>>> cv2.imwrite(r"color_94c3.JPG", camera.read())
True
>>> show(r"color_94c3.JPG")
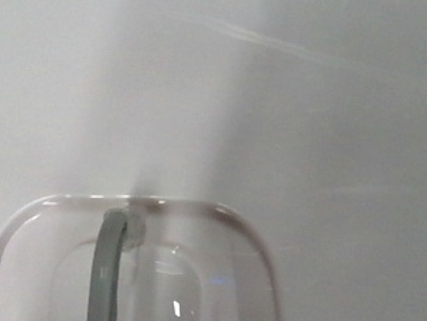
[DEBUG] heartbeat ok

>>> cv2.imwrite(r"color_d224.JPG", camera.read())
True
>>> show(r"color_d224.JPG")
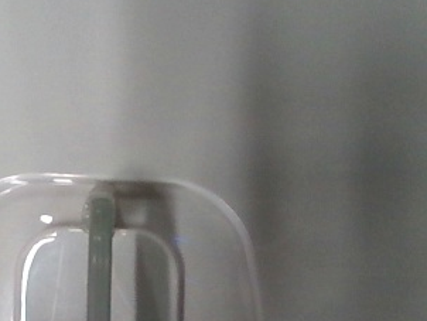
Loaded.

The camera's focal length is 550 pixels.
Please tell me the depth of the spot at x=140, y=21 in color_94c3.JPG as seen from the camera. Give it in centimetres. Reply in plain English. The spot at x=140, y=21 in color_94c3.JPG has a depth from the camera of 19.0 cm.
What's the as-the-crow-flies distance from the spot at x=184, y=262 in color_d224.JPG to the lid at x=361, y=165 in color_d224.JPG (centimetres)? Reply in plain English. The spot at x=184, y=262 in color_d224.JPG and the lid at x=361, y=165 in color_d224.JPG sit about 6.1 cm from each other.
